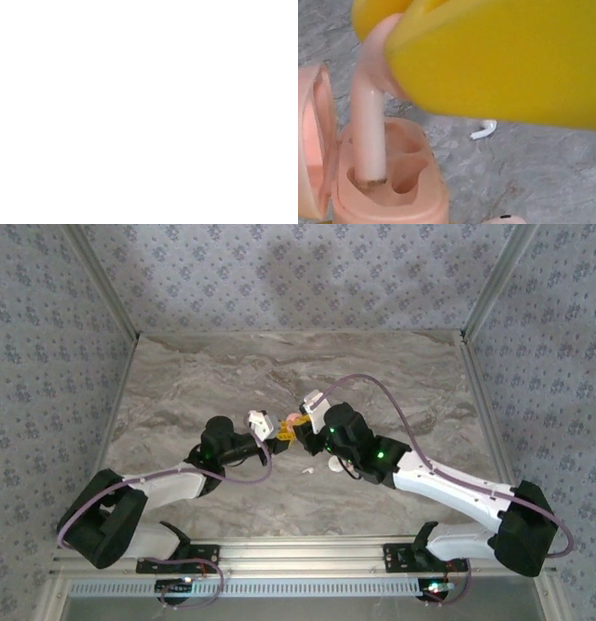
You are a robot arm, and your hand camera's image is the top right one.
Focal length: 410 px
point (348, 177) depth estimate	71 millimetres
point (369, 207)–point (348, 177) distance	10 millimetres
distance camera to point (369, 207)	64 millimetres
line length point (434, 215) to point (494, 163)	303 millimetres
point (492, 64) z distance from camera	56 millimetres
deeper object, point (494, 163) vs point (410, 191)	point (494, 163)
point (434, 215) distance to camera	65 millimetres
